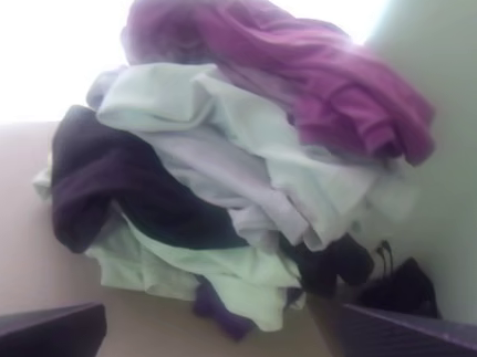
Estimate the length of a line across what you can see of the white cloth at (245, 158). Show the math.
Physical size ≈ 8.8 cm
Endpoints: (218, 204), (277, 105)
Apparent size = √((277 - 218)² + (204 - 105)²) = 115 px
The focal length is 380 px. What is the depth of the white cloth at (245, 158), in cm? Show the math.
Distance = focal length · physical size / apparent size = 380 · 8.8 / 115 = 29.1 cm
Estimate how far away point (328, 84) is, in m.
0.252
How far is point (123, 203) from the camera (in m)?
0.300
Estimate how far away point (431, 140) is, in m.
0.242
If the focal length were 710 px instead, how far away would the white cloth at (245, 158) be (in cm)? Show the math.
Distance = focal length · physical size / apparent size = 710 · 8.8 / 115 = 54.3 cm
